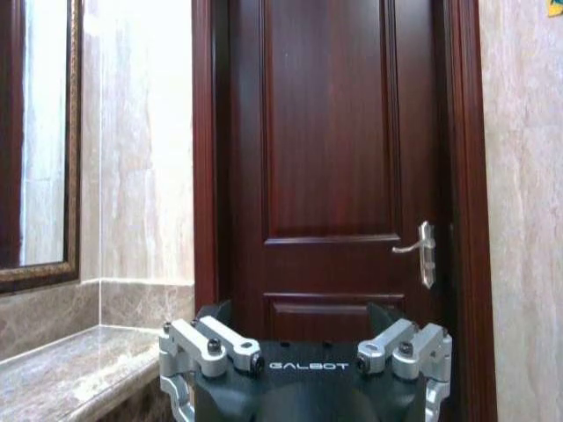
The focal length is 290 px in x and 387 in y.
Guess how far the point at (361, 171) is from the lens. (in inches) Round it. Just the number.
36
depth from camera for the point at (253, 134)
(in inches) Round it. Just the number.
39
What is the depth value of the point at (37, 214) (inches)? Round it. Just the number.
43
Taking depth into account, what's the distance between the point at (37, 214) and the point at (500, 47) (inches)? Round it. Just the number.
62
